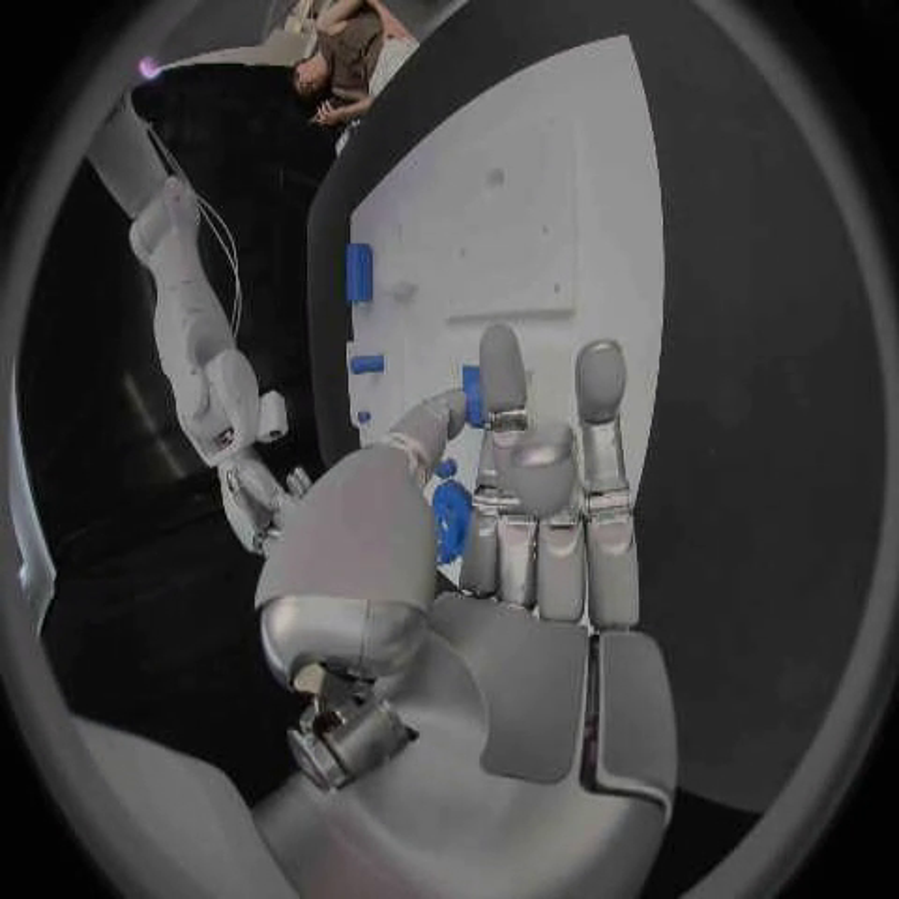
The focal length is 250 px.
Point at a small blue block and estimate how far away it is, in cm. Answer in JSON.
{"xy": [360, 263], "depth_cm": 28.1}
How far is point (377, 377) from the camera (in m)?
0.337
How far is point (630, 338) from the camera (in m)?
0.119
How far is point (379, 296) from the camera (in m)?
0.296
